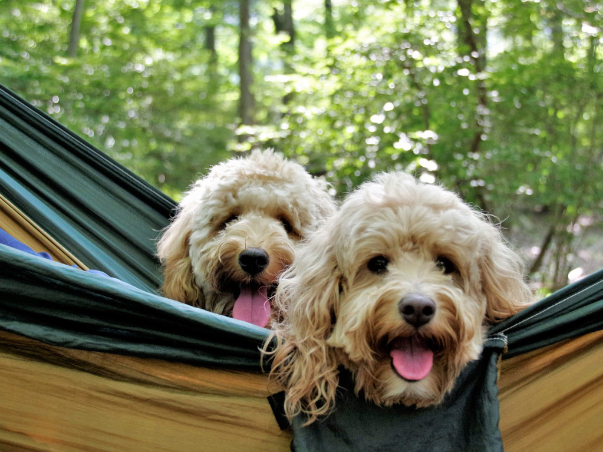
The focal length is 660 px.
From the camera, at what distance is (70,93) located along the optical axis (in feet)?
28.3

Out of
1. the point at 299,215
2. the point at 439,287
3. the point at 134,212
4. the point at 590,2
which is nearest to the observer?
the point at 439,287

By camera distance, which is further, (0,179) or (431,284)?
(0,179)

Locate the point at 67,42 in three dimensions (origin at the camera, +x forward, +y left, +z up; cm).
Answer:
(1058, 369, 291)

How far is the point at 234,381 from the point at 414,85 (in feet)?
14.9

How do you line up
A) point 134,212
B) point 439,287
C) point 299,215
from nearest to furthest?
point 439,287 → point 299,215 → point 134,212

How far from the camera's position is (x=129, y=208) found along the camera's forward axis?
3.99 m

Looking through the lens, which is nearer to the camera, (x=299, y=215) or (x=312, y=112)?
(x=299, y=215)

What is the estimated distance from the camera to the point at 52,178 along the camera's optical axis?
3.91 meters

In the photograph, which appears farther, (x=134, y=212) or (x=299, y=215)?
(x=134, y=212)

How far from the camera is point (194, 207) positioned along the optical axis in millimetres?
3303

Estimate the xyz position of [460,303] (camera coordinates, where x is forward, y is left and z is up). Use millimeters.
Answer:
(1989, -487, -239)

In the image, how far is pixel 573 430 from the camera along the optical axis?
2.11m

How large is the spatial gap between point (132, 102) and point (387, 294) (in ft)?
30.9

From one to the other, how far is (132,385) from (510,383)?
4.04 ft

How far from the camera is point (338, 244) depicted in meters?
2.18

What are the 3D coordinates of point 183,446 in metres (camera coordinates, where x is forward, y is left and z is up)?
(2.11, 0.38, -0.70)

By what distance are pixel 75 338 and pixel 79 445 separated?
1.12ft

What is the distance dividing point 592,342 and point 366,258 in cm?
81

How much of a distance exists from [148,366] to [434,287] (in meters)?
0.95

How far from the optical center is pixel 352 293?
2.11m

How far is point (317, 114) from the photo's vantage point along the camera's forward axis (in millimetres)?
6255

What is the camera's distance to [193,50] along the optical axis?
549 inches
